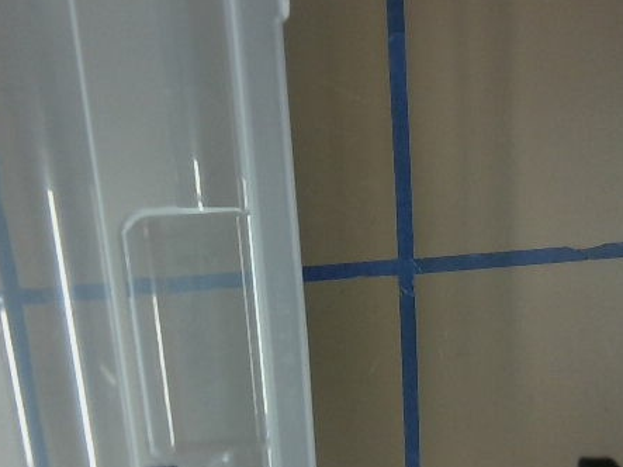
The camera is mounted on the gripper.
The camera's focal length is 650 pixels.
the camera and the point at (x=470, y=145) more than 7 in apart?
yes
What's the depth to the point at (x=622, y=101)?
387 mm
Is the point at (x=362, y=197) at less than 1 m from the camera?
yes
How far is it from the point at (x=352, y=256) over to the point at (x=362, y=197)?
37 mm
